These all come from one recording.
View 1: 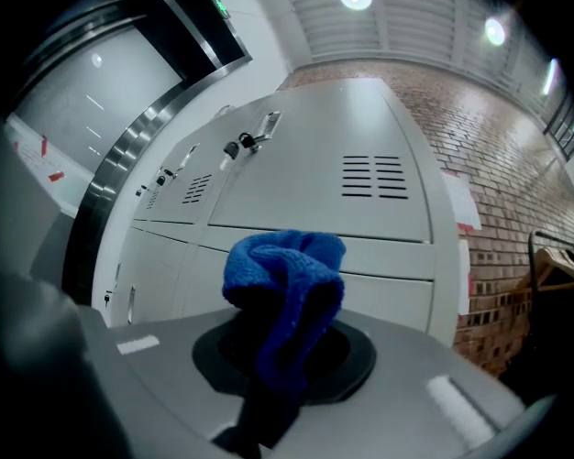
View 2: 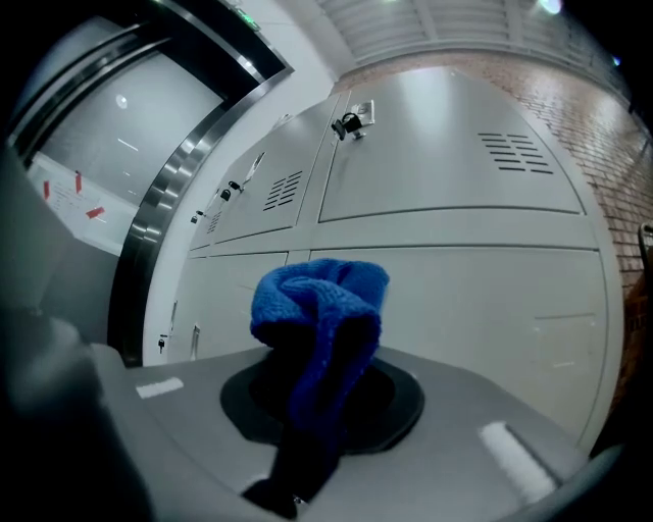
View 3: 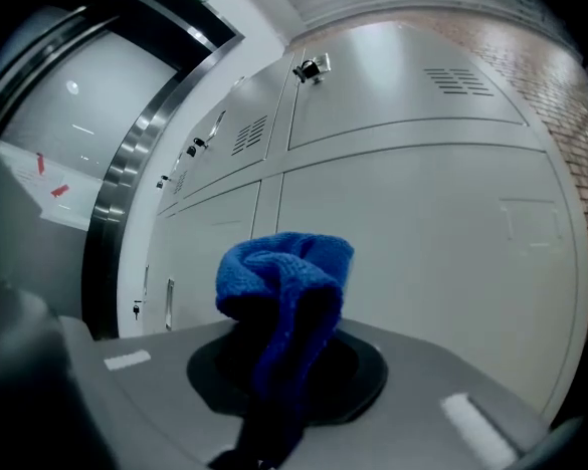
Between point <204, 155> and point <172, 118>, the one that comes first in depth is point <204, 155>.
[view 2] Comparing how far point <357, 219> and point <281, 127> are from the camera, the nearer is point <357, 219>.
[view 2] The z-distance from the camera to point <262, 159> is 34.5 cm.
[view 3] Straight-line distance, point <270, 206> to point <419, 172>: 12.9 cm.
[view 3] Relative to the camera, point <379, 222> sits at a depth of 9.4 cm.
